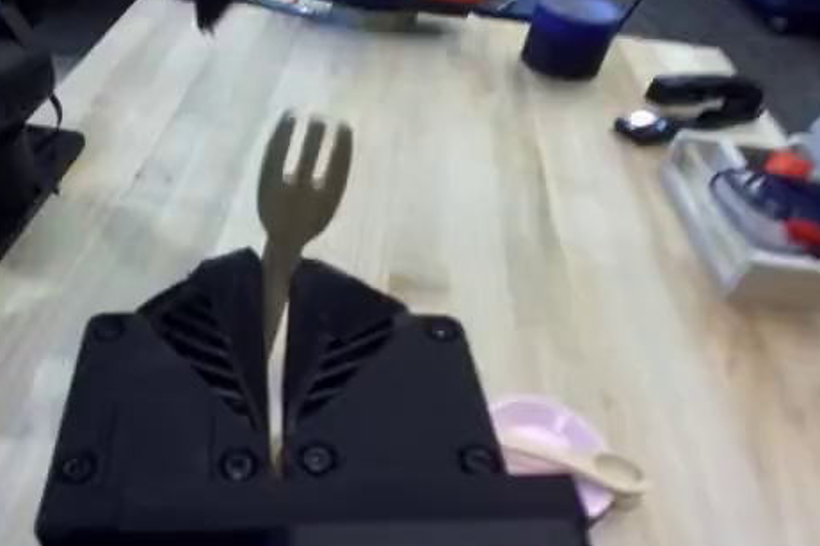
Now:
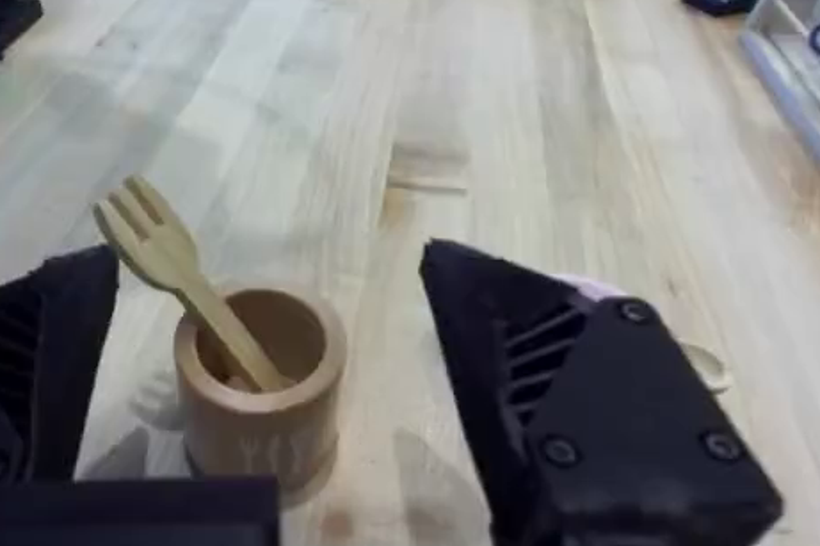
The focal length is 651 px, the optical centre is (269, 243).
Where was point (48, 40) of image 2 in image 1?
[94, 171]
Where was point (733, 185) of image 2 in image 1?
[654, 310]
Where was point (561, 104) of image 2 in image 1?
[520, 234]
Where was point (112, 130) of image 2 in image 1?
[161, 264]
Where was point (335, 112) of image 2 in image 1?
[340, 244]
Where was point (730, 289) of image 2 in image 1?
[650, 403]
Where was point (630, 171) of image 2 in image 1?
[575, 298]
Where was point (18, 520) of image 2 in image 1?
on the gripper
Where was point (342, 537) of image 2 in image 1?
out of view
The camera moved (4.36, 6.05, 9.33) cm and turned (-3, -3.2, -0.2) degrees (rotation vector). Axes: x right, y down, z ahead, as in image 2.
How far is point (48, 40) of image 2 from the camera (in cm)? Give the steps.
Same point in image 1: (94, 171)
Lens distortion: small
With the camera's turn undone = (94, 171) rotated by (3, 3.2, 0.2) degrees = (132, 137)
Shift in y = 137 − 40 = 97 px
Pixels from centre = 137 − 243 = -106 px
Depth = (focal length × move down − pixels from centre × move ahead) ÷ shift = (651 × 6.05 − (-106) × 9.33) ÷ 97 = (3938.55 − (-988.98)) ÷ 97 = 4927.53 ÷ 97 = 50.8 cm
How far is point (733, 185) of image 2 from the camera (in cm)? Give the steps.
Same point in image 1: (654, 310)
Lens distortion: small
With the camera's turn undone = (654, 310) rotated by (3, 3.2, 0.2) degrees = (703, 279)
Shift in y = 279 − 185 = 94 px
Pixels from centre = 279 − 243 = 36 px
Depth = (focal length × move down − pixels from centre × move ahead) ÷ shift = (651 × 6.05 − 36 × 9.33) ÷ 94 = (3938.55 − 335.88) ÷ 94 = 3602.67 ÷ 94 = 38.3 cm
